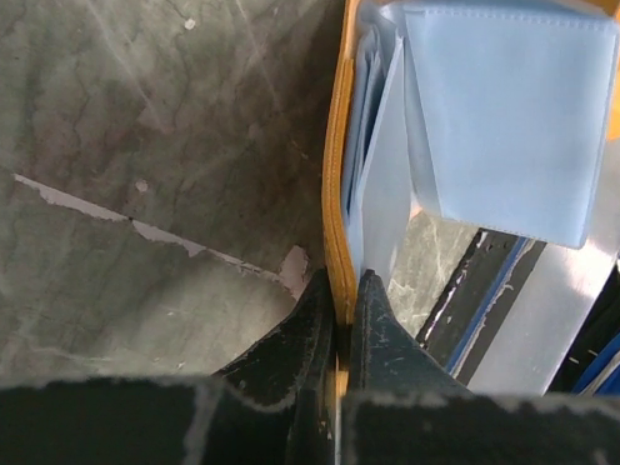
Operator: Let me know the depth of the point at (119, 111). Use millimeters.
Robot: 113mm
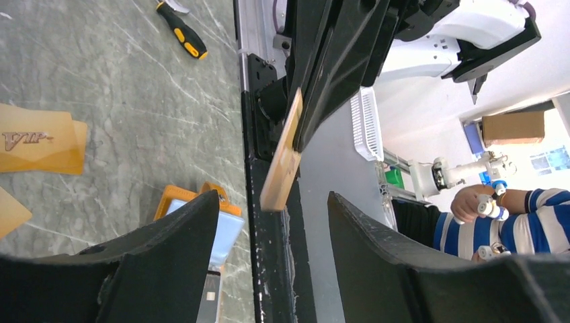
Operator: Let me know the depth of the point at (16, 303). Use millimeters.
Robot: 41mm
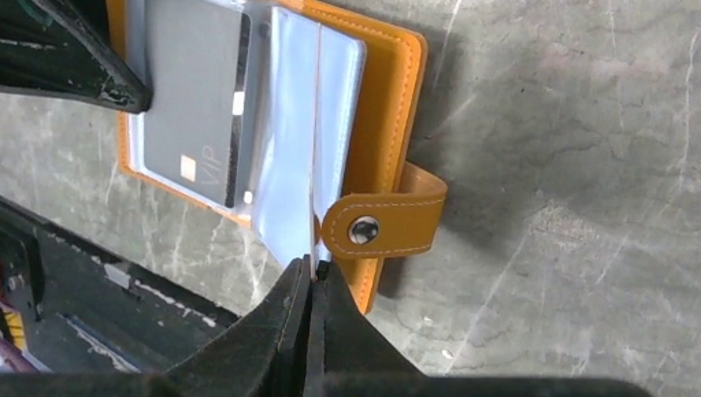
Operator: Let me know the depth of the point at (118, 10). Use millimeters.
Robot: 253mm
